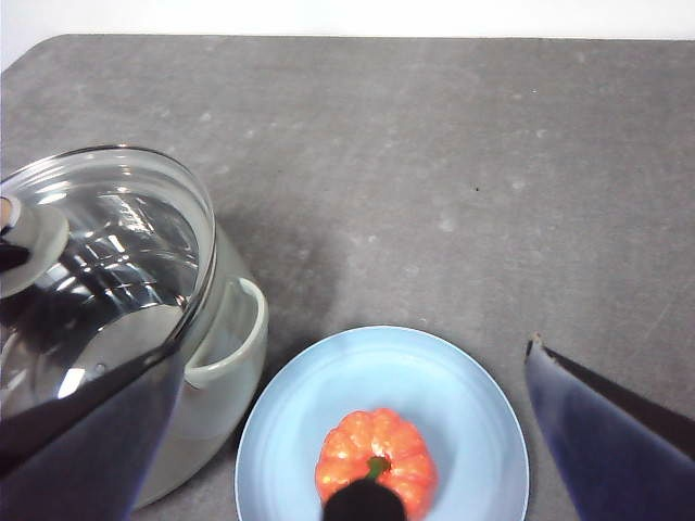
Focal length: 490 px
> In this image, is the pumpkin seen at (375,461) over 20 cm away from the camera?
yes
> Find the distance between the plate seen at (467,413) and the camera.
about 36 cm
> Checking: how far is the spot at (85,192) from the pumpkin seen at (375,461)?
about 30 cm
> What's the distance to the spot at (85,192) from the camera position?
about 39 cm
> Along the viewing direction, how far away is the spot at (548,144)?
about 52 cm
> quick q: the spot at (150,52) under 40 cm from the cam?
no
